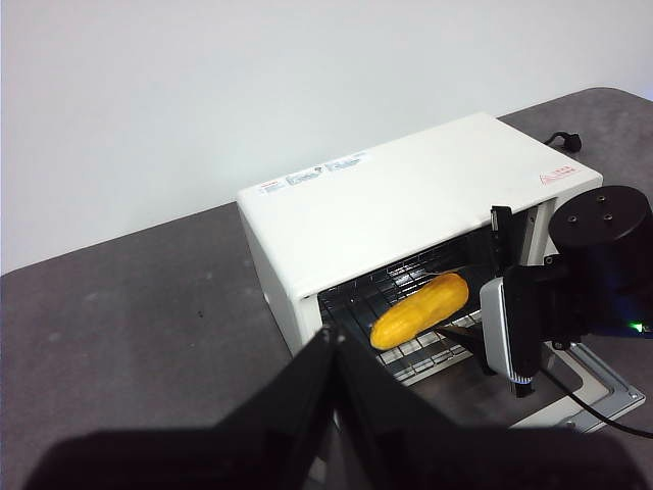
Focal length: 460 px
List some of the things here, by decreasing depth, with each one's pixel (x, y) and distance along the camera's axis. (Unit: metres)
black power plug: [572, 142]; 0.879 m
white toaster oven: [342, 240]; 0.455 m

